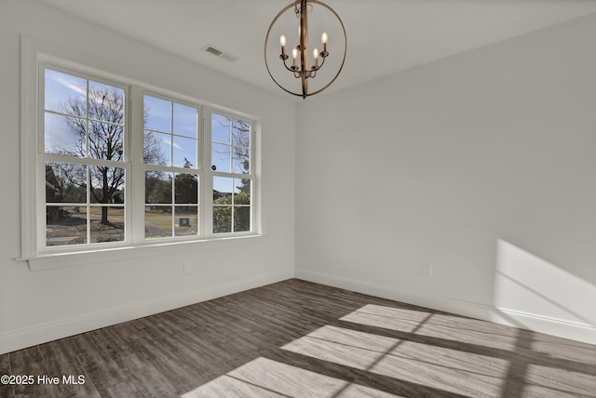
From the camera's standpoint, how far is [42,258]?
2.40 meters

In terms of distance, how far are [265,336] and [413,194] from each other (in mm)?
2312

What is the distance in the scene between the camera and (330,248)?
14.2ft

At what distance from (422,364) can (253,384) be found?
1.24 meters

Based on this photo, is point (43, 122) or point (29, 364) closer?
point (29, 364)

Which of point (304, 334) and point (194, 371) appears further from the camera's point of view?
point (304, 334)

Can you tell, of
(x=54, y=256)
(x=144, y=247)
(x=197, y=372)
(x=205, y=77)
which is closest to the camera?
(x=197, y=372)

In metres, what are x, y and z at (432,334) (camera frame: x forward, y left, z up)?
(2.69, -1.24, -1.25)

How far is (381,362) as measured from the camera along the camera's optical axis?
221 cm

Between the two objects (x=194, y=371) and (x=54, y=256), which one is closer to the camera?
(x=194, y=371)

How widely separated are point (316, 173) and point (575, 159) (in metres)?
2.90

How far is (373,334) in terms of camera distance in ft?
8.80

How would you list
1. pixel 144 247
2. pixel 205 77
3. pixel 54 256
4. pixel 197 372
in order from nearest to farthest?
pixel 197 372
pixel 54 256
pixel 144 247
pixel 205 77

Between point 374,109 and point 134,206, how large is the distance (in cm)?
311

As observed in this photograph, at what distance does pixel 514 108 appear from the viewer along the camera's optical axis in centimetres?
291

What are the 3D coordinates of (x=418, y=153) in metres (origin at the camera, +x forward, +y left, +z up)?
(3.51, -1.45, 0.54)

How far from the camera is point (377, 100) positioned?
12.6 ft

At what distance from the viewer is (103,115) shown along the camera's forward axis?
2.89 m

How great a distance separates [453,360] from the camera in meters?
2.24

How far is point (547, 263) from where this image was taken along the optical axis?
8.97 feet

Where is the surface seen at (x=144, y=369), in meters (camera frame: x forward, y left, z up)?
(2.09, 1.10, -1.22)

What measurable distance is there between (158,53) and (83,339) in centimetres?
289

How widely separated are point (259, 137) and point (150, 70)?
161 centimetres
